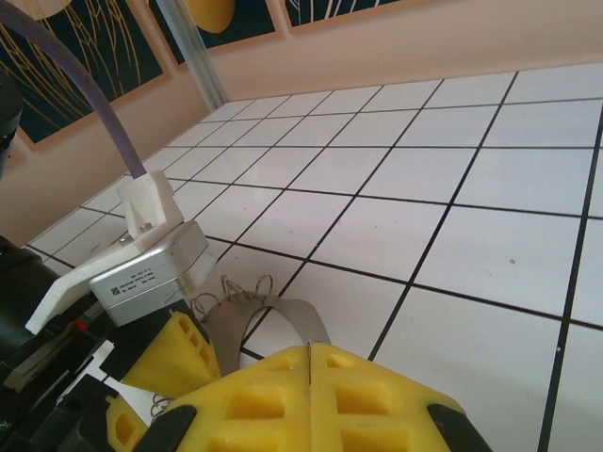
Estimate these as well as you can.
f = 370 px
**How far from the spot at (x=37, y=145) is the spot at (x=543, y=406)?
A) 528 mm B) 354 mm C) 789 mm**
C)

**Guess how far the spot at (x=118, y=299) is from the lens.
A) 99 mm B) 254 mm C) 158 mm**
C)

**i need the depth for the spot at (x=195, y=385)
A) 66 mm B) 418 mm C) 226 mm D) 122 mm**
C)

**How far off is the spot at (x=295, y=82) from whoever took this picture?
A) 776 mm B) 1377 mm**
A)

**how far away is the spot at (x=543, y=406) from the camera in this shot
A) 587 mm B) 111 mm C) 337 mm D) 193 mm**
D)

**Looking at this photo, is the spot at (x=591, y=295) or the spot at (x=37, y=145) farther from where the picture was taken?
A) the spot at (x=37, y=145) B) the spot at (x=591, y=295)**
A)

**Depth to the spot at (x=72, y=90), please.
A) 144 mm B) 66 mm C) 686 mm D) 314 mm**
C)

